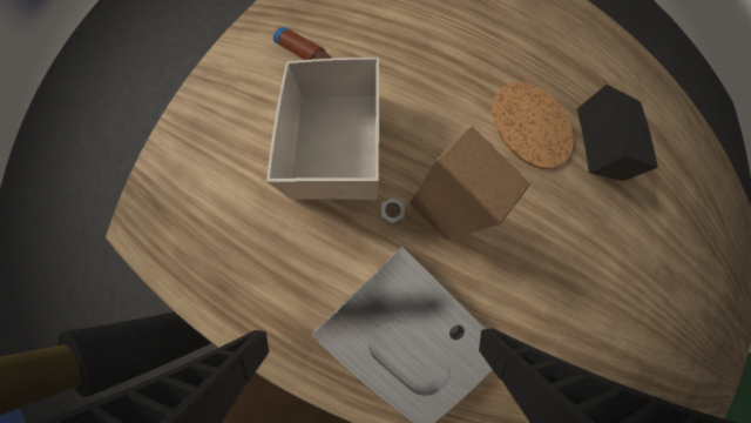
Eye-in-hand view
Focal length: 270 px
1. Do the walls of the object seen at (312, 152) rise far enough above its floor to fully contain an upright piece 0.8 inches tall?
Yes.
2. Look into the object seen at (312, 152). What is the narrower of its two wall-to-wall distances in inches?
2.5 inches.
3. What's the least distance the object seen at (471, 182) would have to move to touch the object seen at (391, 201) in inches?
0.2 inches.
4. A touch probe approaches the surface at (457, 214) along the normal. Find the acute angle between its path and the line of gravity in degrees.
90 deg.
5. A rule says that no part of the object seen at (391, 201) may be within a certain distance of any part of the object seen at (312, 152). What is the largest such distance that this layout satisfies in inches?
0.2 inches.
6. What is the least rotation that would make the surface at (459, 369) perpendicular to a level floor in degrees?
90 deg.
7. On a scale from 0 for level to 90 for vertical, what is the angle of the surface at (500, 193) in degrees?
0 deg.
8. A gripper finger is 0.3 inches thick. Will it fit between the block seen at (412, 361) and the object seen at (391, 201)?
Yes.
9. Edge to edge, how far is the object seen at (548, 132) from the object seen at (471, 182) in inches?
2.8 inches.
